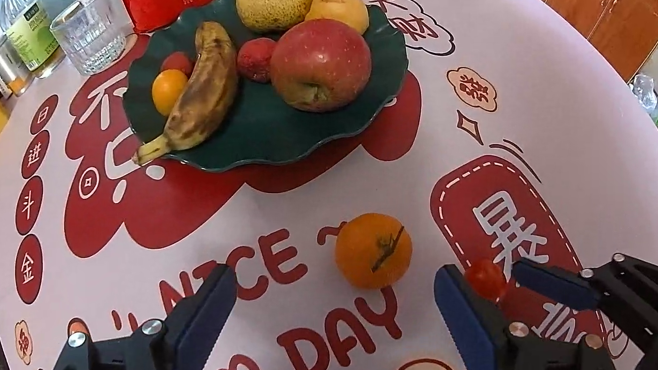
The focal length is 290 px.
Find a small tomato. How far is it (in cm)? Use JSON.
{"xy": [485, 277], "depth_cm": 14.0}
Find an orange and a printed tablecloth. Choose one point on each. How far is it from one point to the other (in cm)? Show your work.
Orange: at (373, 250), depth: about 13.2 cm
Printed tablecloth: at (547, 69), depth: about 26.5 cm
Gap across the image: about 30.5 cm
Depth gap = 26.5 - 13.2 = 13.3 cm
Total distance = sqrt(gap across the image^2 + depth gap^2) = sqrt(30.5^2 + 13.3^2) = 33.3 cm
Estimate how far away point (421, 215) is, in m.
0.177
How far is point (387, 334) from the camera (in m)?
0.146
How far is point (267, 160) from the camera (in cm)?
15.8
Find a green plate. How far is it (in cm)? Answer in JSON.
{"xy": [270, 131], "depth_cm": 19.1}
